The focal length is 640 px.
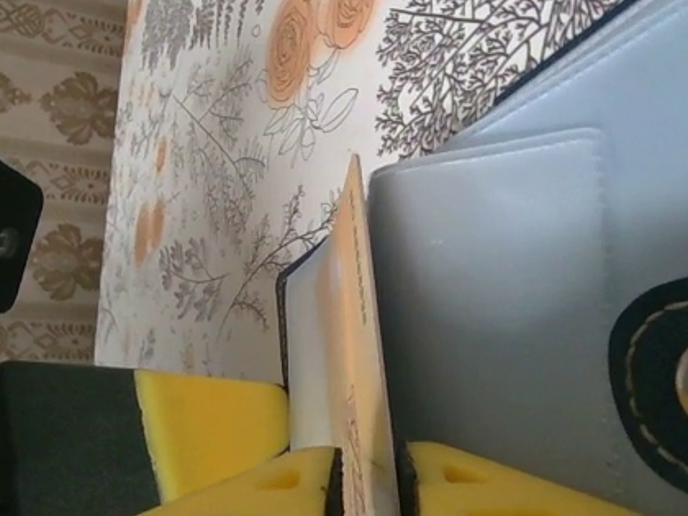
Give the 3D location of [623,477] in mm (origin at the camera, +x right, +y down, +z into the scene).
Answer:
(34, 27, 78)

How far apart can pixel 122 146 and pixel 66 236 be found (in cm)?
14.5

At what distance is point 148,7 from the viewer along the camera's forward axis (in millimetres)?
446

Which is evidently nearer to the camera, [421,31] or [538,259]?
[538,259]

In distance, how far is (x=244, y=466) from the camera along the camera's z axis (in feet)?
0.50

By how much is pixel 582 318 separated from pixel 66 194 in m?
0.58

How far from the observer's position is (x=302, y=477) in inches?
3.15

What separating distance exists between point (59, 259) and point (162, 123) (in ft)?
0.90

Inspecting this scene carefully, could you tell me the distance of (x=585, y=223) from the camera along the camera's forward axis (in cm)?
8.5

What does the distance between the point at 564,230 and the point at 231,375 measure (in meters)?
0.16

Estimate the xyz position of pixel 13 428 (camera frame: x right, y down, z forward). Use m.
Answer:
(-0.074, 0.038, 0.148)

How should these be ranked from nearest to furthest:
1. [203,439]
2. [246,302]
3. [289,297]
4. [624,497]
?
[624,497], [203,439], [289,297], [246,302]

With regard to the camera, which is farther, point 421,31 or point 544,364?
point 421,31

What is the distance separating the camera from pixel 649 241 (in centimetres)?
7.6

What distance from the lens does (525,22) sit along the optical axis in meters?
0.11

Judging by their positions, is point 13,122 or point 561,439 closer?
point 561,439

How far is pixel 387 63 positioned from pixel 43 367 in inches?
4.25

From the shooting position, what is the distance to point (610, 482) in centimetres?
8.0

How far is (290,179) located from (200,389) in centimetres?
7.2

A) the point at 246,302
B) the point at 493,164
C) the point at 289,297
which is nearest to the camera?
the point at 493,164

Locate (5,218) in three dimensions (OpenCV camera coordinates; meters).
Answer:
(-0.097, -0.011, 0.186)

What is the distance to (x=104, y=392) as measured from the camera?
0.486 ft

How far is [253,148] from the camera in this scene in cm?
22.9
